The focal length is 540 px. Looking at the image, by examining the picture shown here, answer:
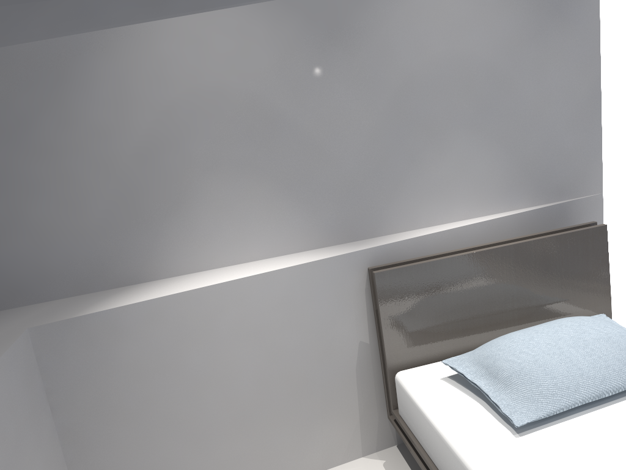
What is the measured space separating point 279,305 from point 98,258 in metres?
0.71

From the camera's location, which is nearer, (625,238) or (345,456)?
(345,456)

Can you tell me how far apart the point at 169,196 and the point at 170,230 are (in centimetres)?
13

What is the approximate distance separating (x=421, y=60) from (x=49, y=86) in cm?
140

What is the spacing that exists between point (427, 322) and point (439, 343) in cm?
11

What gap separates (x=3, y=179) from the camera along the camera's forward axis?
6.38 feet

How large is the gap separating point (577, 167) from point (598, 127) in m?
0.20

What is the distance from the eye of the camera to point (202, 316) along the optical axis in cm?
198

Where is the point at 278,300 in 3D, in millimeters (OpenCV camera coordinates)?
(-131, 248, 2063)

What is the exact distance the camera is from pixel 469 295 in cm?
218

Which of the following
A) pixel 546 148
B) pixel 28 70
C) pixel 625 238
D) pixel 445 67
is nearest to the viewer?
pixel 28 70

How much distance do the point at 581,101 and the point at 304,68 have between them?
4.07 feet

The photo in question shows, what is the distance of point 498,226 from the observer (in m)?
2.33

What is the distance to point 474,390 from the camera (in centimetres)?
192

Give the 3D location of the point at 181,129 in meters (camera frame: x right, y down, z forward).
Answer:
(-0.50, -0.40, 2.04)

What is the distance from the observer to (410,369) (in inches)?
83.6

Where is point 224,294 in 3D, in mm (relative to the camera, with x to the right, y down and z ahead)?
(-326, 216, 1989)

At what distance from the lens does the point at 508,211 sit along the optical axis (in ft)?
7.87

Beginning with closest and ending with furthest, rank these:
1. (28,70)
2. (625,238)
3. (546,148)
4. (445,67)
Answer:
(28,70)
(445,67)
(546,148)
(625,238)

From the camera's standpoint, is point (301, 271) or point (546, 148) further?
point (546, 148)

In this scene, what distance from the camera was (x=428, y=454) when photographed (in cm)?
188

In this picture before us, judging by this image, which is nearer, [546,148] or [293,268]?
[293,268]

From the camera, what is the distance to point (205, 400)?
2039 mm
